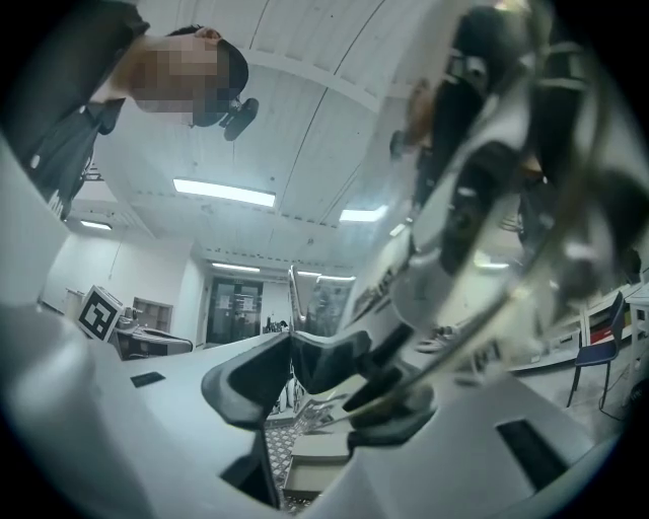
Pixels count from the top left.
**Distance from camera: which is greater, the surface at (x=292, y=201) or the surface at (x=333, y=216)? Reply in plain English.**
It's the surface at (x=333, y=216).

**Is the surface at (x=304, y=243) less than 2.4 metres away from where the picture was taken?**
no

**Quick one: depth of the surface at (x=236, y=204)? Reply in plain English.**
It's 2.17 metres away.

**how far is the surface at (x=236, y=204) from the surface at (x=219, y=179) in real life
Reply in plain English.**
~0.51 metres

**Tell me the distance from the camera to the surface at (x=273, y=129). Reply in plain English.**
Around 1.24 metres.

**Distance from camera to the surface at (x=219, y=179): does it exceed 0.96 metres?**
yes

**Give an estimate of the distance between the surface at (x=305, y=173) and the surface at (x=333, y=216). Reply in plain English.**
They're about 0.98 metres apart.

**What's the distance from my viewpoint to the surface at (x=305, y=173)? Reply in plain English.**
Looks like 1.79 metres.

